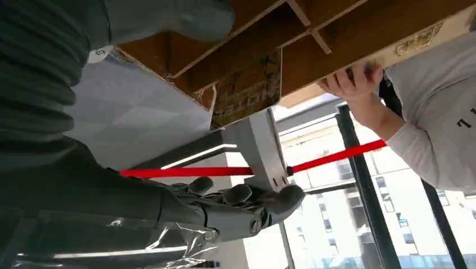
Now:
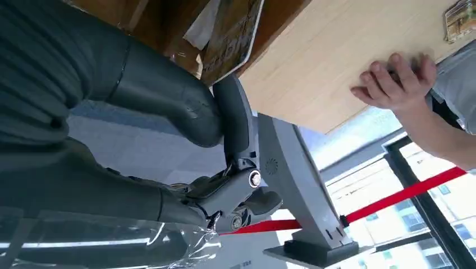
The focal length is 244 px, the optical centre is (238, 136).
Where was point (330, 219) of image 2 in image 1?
[278, 170]
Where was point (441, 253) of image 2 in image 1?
[359, 196]
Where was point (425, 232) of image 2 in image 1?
[351, 182]
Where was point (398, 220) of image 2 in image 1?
[334, 170]
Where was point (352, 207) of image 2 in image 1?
[298, 157]
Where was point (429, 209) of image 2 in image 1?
[359, 164]
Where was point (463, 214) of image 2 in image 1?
[384, 169]
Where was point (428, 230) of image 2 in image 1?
[354, 180]
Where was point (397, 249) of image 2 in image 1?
[328, 192]
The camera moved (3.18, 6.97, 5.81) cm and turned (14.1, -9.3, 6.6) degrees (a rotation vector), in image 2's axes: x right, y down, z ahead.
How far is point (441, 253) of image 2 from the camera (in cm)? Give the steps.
Same point in image 1: (359, 196)
Lens distortion: small
With the camera's turn undone = (359, 196) rotated by (-14.1, 9.3, -6.6) degrees = (440, 256)
Disparity in y = 256 - 253 = 3 px, too small to triangulate
Depth by eye ≈ 266.9 cm
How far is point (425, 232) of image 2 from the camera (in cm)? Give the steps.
Same point in image 1: (351, 182)
Lens distortion: small
With the camera's turn undone = (351, 182) rotated by (-14.1, 9.3, -6.6) degrees = (425, 238)
Disparity in y = 238 - 232 = 6 px, too small to triangulate
Depth by eye ≈ 277.7 cm
